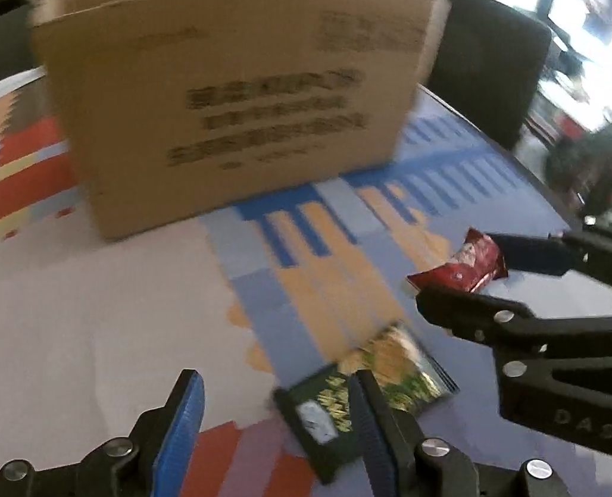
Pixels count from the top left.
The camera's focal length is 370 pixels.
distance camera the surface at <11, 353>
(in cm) 16.0 centimetres
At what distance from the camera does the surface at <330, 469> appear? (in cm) 14.9 centimetres
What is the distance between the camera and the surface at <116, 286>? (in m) 0.200 metres
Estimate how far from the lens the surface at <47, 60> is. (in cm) 11.5 centimetres
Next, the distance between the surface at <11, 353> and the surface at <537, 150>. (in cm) 230.6 centimetres
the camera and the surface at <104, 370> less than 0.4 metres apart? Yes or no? Yes
